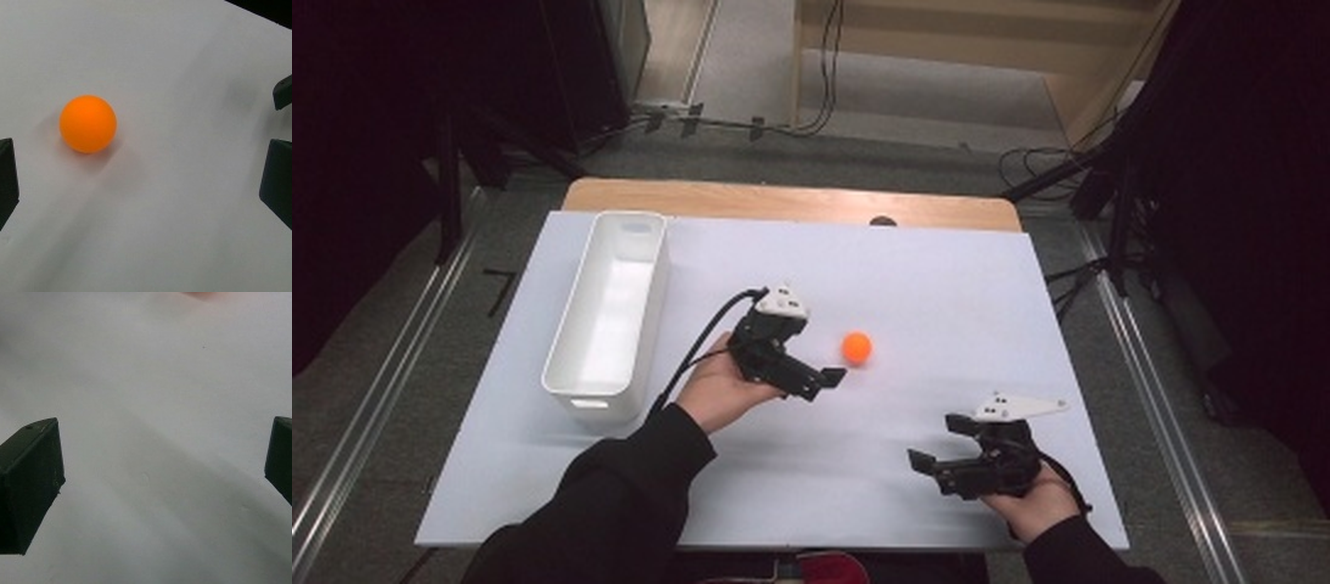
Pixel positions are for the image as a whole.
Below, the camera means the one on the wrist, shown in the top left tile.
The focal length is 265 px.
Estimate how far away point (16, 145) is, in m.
0.192
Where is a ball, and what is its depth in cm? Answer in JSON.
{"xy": [88, 123], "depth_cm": 17.2}
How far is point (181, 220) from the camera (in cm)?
18.2
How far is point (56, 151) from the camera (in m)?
0.195
